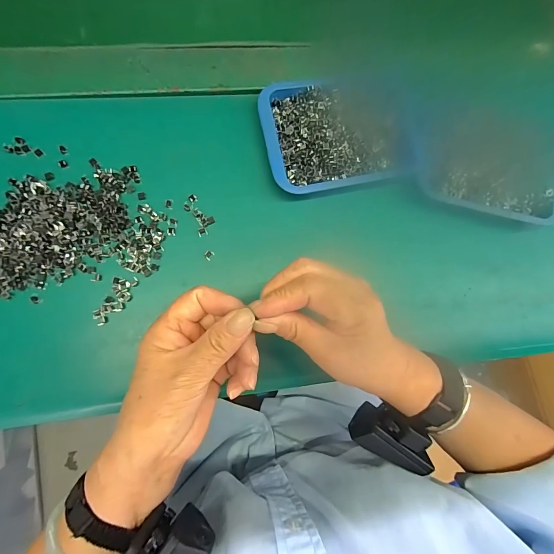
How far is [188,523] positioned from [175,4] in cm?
49.2

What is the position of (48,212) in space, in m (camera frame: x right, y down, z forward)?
(-0.204, -0.057, 0.293)

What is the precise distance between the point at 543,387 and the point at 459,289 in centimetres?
79.5

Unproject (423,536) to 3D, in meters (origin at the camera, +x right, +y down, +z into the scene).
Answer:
(0.094, 0.167, 0.211)

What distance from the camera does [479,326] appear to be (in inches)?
13.23

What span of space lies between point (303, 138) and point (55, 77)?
0.821 feet

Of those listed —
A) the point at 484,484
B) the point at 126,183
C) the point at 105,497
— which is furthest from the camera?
the point at 126,183

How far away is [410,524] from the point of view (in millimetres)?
219

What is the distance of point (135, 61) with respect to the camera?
13.10 inches

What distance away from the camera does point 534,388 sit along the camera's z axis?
34.97 inches

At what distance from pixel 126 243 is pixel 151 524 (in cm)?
22.0

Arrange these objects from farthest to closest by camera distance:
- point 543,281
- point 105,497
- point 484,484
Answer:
point 543,281
point 484,484
point 105,497

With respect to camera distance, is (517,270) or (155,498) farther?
(517,270)

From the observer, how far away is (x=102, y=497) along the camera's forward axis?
20.2 cm

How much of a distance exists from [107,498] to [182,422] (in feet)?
0.222

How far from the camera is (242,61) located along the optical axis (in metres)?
0.341

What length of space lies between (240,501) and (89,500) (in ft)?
0.336

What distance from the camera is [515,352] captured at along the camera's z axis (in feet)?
1.109

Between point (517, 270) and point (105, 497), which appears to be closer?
point (105, 497)

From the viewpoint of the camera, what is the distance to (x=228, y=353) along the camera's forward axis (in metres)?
0.205

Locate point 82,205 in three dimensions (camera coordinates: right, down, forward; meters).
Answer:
(-0.178, -0.066, 0.301)

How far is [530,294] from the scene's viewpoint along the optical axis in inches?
13.53

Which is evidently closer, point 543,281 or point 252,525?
point 252,525
